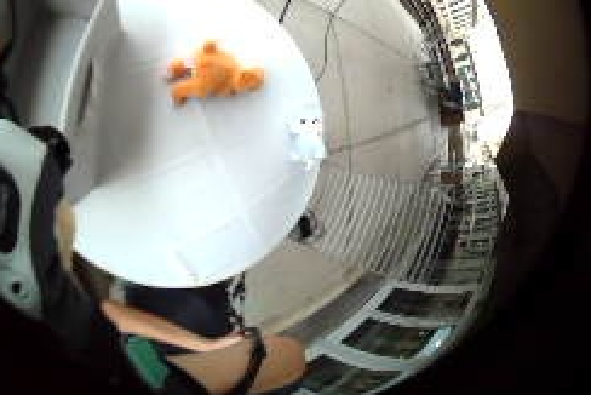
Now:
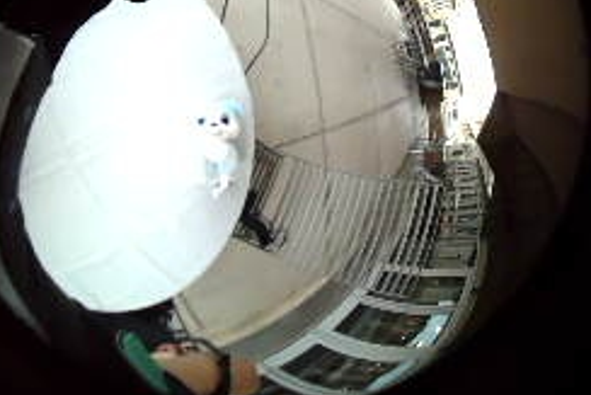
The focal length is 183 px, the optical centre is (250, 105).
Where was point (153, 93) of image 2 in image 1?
[267, 106]
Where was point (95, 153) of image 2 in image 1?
[230, 144]
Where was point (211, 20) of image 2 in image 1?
[297, 59]
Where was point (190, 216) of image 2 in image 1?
[282, 192]
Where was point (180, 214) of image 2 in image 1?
[276, 189]
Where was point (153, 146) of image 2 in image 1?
[266, 141]
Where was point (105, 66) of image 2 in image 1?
hidden
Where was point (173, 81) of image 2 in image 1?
[278, 99]
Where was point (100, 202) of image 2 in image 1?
[228, 179]
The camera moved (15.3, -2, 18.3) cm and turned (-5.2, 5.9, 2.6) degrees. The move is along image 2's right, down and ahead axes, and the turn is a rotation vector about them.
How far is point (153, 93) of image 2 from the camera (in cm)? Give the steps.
In image 1: (267, 106)
Lens distortion: too large to triangulate
Depth ≈ 27.9 cm
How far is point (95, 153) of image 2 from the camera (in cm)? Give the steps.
In image 1: (230, 144)
Lens distortion: too large to triangulate
Depth ≈ 22.0 cm
